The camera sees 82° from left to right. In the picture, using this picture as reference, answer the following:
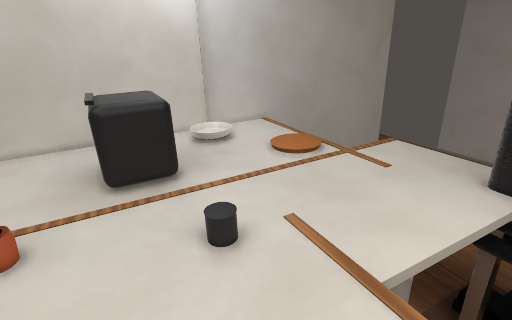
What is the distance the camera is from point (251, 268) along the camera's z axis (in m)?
0.74

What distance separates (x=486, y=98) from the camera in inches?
121.73

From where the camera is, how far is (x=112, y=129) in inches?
42.69

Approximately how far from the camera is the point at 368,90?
269.1 cm

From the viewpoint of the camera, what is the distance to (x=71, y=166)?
1.44 meters

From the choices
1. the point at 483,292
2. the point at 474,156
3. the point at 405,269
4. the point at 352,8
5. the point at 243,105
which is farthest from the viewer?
the point at 474,156

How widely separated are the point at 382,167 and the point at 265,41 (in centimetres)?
126.4

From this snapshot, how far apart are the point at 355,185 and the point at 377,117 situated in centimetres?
196.2

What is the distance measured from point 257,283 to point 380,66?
8.350 ft

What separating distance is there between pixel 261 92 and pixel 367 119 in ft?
3.95

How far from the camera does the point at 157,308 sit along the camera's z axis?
2.088 feet

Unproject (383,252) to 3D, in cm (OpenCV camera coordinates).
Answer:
(33.8, 24.5, 77.8)

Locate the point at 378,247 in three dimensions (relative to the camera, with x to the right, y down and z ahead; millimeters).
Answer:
(332, 237, 797)

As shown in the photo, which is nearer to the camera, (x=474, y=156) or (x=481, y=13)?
(x=481, y=13)

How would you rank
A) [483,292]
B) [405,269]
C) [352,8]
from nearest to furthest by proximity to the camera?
1. [405,269]
2. [483,292]
3. [352,8]

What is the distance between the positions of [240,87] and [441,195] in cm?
144.7

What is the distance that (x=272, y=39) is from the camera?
2092 mm

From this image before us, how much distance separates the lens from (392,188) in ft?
3.64

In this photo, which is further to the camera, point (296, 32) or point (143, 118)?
point (296, 32)

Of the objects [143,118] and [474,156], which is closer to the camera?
[143,118]

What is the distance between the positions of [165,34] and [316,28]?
1.14 m

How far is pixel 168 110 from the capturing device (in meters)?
1.17

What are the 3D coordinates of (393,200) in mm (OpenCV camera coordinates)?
(480, 141, 1026)
